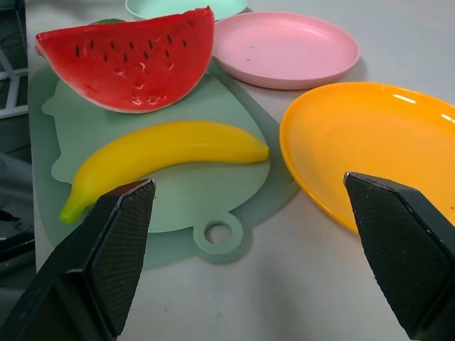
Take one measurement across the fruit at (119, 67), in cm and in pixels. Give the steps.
Real size ≈ 13.7 cm
Endpoints: (60, 77), (210, 54)
Apparent size = √((210 − 60)² + (77 − 54)²) = 152 px
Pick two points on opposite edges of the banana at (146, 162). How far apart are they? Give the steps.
Real size ≈ 13.2 cm
Endpoints: (71, 187), (244, 131)
Apparent size = √((244 − 71)² + (187 − 131)²) = 182 px
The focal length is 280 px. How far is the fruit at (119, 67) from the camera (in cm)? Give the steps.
Distance from the camera = focal length × real size ÷ apparent size = 280 × 13.7 ÷ 152 = 25.2 cm
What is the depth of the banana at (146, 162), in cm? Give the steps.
Distance from the camera = focal length × real size ÷ apparent size = 280 × 13.2 ÷ 182 = 20.3 cm
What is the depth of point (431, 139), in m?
0.25
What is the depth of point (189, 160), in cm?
21.6
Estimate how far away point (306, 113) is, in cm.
26.9
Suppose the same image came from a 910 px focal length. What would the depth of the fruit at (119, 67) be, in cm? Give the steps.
Distance from the camera = focal length × real size ÷ apparent size = 910 × 13.7 ÷ 152 = 82.0 cm
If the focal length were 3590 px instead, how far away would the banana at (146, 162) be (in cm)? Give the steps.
Distance from the camera = focal length × real size ÷ apparent size = 3590 × 13.2 ÷ 182 = 260.4 cm
